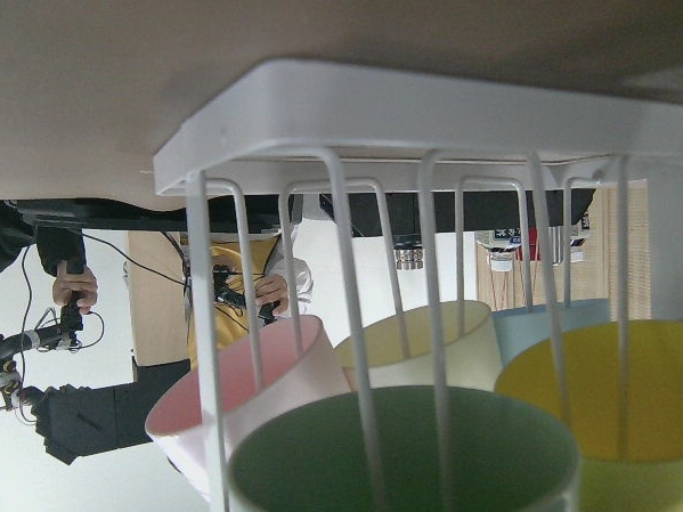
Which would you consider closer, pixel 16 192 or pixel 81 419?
pixel 16 192

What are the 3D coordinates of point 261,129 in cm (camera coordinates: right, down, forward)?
(-1.4, -2.3, 9.6)

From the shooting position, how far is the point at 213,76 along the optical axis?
0.102 metres

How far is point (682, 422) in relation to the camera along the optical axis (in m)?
0.167

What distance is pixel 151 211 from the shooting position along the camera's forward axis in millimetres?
490

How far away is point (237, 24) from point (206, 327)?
0.089 meters

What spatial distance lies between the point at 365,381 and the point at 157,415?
4.35 inches

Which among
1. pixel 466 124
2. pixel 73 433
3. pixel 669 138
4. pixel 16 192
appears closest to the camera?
pixel 466 124

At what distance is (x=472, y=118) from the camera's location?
0.367 ft

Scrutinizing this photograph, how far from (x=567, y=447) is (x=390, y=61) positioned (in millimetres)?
92

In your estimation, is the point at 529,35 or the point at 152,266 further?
the point at 152,266

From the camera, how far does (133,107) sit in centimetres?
12.5

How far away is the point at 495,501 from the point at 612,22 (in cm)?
12.5

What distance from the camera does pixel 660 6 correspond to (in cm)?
7.5

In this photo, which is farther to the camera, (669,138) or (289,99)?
(669,138)

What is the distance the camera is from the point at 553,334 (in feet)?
0.540

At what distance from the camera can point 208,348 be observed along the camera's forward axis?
144 millimetres

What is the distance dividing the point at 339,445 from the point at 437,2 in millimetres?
129

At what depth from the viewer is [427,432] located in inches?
6.38

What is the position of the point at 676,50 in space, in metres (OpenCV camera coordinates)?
(0.063, -0.039, 0.098)

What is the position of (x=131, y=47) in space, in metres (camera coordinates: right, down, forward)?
(-0.033, -0.033, 0.084)

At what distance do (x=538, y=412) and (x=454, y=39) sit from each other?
0.307 feet

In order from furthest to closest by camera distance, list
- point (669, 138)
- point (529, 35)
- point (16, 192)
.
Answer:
point (16, 192)
point (669, 138)
point (529, 35)
